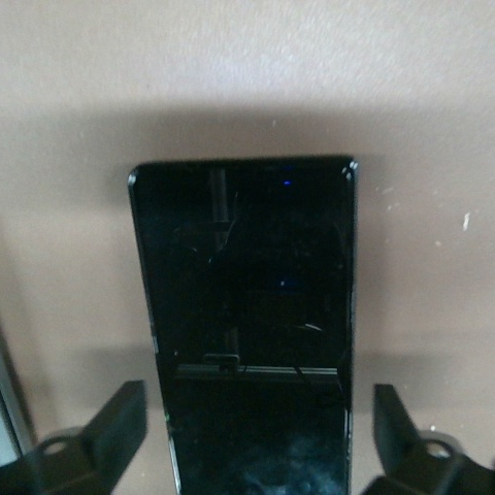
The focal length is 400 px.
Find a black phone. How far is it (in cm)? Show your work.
Pixel: (245, 289)
Edges: (151, 325), (353, 325)
Size in pixels = 353 - 151 = 202 px
Real size ≈ 6.8 cm
Depth = focal length · real size / size in pixels = 400 · 6.8 / 202 = 13.5 cm
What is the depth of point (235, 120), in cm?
12.4
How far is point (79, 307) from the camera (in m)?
0.146
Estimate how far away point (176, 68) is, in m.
0.119
